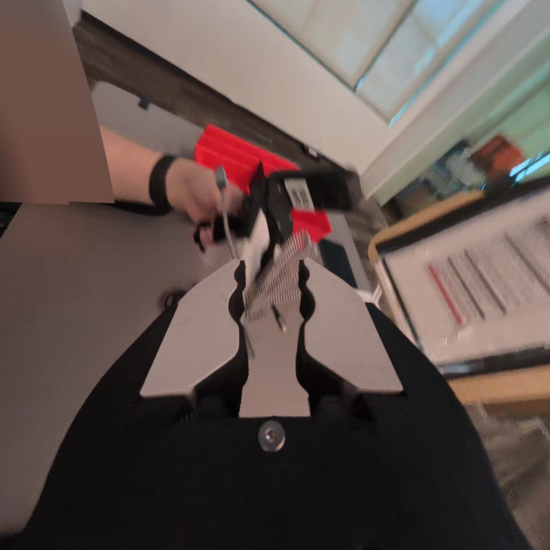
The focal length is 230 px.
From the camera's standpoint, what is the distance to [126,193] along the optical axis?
0.31 m

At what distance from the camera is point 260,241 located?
0.22 meters

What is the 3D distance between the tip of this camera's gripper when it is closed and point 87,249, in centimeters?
33.2

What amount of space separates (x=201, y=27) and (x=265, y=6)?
1.892ft

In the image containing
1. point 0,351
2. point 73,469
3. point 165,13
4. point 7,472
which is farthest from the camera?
point 165,13

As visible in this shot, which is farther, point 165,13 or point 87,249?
point 165,13

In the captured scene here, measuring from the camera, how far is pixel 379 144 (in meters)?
3.13

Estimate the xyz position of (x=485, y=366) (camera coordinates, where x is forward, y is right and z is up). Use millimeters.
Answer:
(348, 317, -138)

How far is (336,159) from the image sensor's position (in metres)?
3.22

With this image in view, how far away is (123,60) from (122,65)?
88 millimetres

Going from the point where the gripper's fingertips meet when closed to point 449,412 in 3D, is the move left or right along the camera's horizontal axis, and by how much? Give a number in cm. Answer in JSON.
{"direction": "right", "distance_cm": 4.5}

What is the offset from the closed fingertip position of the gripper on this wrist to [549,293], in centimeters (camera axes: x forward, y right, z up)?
(18.6, 39.5, -3.3)

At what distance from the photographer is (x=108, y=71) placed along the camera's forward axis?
5.649ft

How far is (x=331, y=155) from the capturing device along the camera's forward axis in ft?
10.38

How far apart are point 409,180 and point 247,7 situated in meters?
2.65

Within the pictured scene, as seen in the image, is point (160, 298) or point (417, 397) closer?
point (417, 397)

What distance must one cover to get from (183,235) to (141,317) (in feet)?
0.57

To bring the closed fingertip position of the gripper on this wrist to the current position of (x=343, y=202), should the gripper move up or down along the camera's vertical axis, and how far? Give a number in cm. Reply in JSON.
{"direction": "up", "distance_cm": 6.7}

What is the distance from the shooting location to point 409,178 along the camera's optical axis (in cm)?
323.8

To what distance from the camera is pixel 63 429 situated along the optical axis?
0.24 metres

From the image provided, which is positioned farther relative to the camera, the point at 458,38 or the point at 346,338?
the point at 458,38

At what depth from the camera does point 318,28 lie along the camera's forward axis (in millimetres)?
2160

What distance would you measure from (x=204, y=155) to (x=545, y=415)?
9.572 ft

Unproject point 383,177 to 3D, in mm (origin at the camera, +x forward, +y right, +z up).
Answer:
(3182, 1503, 1349)

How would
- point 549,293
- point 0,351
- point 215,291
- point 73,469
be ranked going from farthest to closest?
point 549,293
point 0,351
point 215,291
point 73,469

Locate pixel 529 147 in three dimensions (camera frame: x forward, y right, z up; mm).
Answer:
(3608, 3984, 1996)

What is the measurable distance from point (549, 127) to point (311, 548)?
221.46 inches
